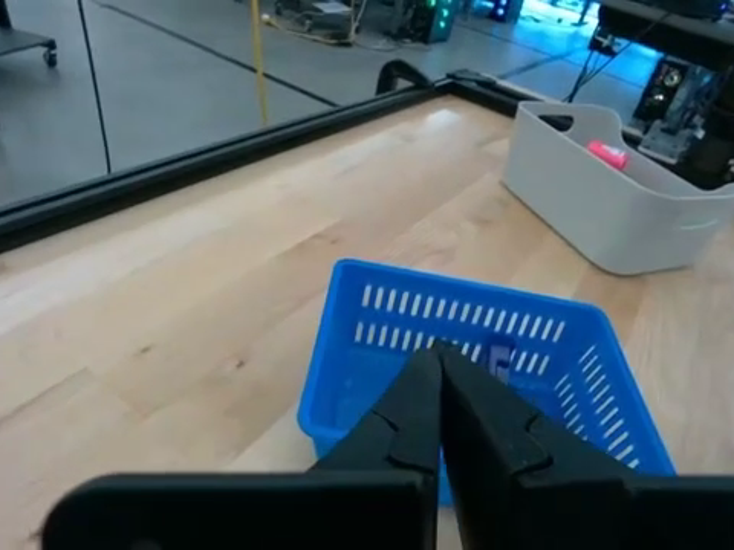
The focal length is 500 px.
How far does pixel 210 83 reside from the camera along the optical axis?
3.00m

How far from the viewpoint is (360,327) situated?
0.29m

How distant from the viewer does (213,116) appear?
263.0 cm

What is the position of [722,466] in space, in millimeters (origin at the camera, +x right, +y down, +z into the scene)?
(205, 111, 273)

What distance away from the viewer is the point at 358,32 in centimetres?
463.5

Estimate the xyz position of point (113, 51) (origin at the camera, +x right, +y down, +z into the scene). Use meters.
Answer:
(-1.586, -1.408, 3.175)

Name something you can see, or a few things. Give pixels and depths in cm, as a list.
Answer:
- blue tray [413,320]: 28.5 cm

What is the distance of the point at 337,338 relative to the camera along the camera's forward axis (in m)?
0.25

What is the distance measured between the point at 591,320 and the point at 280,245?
22.2 cm

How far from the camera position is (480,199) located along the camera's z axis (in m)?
0.49

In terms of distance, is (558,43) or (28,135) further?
(558,43)

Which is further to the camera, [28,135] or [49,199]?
[28,135]

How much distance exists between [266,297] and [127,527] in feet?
0.97

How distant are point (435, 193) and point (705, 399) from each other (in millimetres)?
283

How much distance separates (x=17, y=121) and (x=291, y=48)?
221.6cm

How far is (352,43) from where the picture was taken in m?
4.32

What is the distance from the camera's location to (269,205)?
16.48 inches

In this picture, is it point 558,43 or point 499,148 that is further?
point 558,43
